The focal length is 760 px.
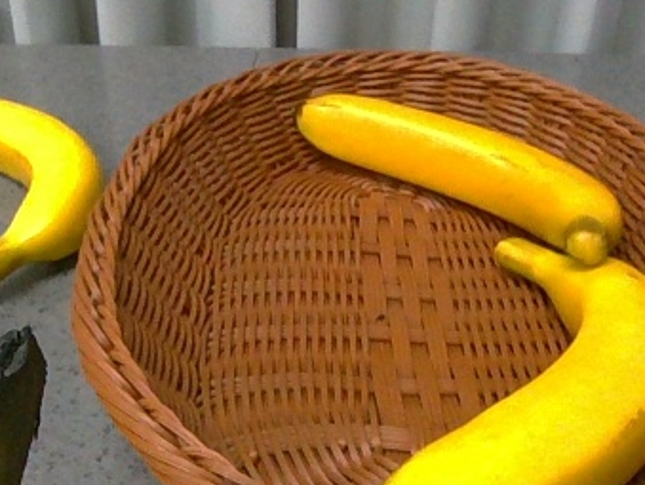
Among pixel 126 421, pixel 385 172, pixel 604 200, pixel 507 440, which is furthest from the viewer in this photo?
pixel 385 172

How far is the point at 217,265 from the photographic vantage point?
356 millimetres

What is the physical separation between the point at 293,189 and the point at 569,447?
220 mm

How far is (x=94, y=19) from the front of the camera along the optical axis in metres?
0.650

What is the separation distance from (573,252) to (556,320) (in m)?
0.031

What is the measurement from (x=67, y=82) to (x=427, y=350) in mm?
376

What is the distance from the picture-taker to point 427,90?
1.427 ft

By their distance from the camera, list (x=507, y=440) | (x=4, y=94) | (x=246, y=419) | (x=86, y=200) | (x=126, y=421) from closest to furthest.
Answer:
(x=126, y=421), (x=507, y=440), (x=246, y=419), (x=86, y=200), (x=4, y=94)

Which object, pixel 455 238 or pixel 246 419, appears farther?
pixel 455 238

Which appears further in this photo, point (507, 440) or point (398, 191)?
point (398, 191)

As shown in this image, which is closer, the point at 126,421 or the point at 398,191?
the point at 126,421

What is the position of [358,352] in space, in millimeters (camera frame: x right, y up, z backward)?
(14, -44, -316)

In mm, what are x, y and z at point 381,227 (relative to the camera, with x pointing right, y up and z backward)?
(29, 8, -389)

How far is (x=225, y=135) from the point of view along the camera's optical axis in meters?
0.396

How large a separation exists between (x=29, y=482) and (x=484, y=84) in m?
0.303

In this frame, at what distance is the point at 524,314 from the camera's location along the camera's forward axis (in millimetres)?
338

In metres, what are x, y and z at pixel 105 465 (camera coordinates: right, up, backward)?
(-0.079, -0.080, -0.276)

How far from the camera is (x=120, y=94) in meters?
0.545

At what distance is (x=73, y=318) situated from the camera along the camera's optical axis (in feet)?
0.820

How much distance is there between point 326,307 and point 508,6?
42.2 centimetres

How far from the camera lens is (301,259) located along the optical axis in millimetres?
364

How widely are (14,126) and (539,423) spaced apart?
0.323 m

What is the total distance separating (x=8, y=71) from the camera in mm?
577
